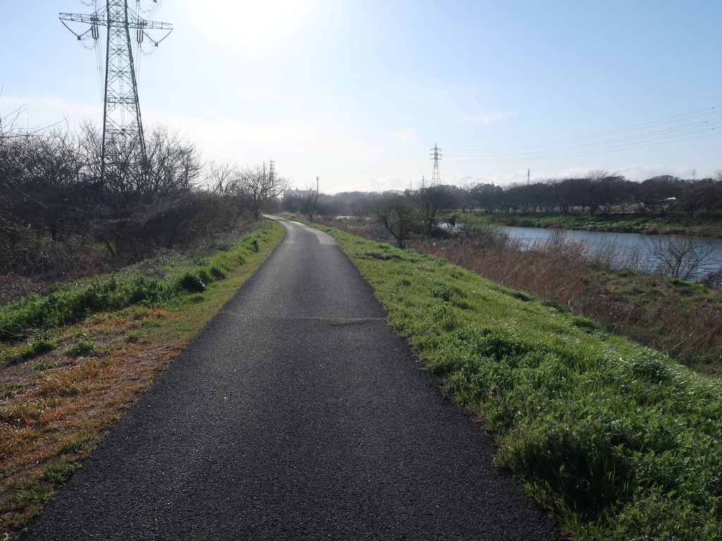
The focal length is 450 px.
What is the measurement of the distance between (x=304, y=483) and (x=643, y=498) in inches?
87.7

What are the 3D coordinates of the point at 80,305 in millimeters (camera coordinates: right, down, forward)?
(-5126, 638, 8180)

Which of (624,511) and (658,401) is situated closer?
(624,511)

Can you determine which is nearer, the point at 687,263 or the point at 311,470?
the point at 311,470

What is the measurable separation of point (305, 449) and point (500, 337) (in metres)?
3.35

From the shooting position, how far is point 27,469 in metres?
3.35

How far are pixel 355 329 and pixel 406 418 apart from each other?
319 cm

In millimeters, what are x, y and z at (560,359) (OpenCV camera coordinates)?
(2396, 1073, 5379)

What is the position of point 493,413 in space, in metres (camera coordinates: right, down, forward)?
(1.23, 1.33, 4.14)

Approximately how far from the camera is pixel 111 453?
3551 mm

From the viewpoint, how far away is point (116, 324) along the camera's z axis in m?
7.37

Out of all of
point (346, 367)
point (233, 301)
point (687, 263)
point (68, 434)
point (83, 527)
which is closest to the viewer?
point (83, 527)

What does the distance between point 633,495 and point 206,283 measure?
10176mm

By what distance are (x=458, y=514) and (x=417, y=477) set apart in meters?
0.46

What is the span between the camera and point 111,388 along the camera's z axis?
4.89 meters

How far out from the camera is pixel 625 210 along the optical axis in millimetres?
56500

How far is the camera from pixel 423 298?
9414 millimetres

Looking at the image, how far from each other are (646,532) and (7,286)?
12833 millimetres

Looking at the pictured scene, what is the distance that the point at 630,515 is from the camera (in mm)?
2709

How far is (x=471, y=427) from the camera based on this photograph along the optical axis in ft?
13.3

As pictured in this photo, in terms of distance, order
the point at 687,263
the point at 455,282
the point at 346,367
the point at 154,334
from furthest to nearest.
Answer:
the point at 687,263 → the point at 455,282 → the point at 154,334 → the point at 346,367

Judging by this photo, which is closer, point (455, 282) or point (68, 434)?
point (68, 434)

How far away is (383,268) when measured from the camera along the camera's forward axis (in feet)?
45.5
